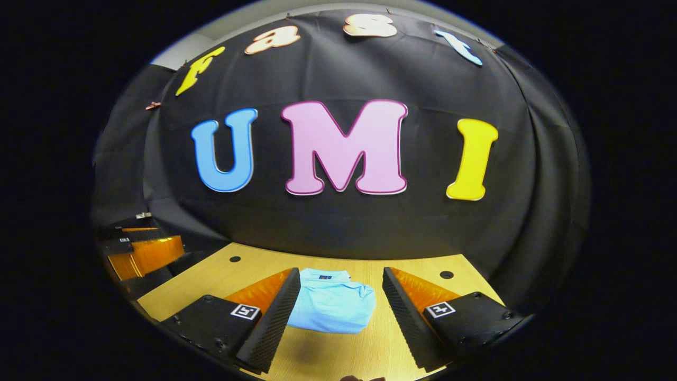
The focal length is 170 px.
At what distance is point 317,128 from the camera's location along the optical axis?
0.435 metres

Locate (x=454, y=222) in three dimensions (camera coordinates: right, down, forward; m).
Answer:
(0.402, 0.108, 0.488)

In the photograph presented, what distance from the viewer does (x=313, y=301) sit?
38.3 cm

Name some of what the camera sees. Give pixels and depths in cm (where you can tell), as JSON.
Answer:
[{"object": "wooden bench", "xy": [338, 354]}, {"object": "folded light-blue shirt", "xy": [332, 307], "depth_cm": 36.7}]

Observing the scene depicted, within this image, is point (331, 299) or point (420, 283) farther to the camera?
point (331, 299)

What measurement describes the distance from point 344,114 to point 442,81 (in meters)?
0.346

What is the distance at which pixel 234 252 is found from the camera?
25.56 inches

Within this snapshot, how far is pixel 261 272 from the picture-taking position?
527 mm

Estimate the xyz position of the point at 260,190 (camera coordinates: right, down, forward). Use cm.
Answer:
(-25.9, -1.6, 51.8)

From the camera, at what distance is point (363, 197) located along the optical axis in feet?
1.625

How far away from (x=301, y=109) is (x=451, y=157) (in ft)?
1.529

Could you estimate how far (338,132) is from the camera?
435 millimetres

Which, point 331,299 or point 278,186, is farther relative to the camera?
point 278,186

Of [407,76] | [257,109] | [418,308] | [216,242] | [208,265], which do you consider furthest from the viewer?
[216,242]

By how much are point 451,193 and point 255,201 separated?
653 mm

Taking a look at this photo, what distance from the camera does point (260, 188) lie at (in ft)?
1.692

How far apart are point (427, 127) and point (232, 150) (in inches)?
24.06

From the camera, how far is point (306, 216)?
0.541 metres
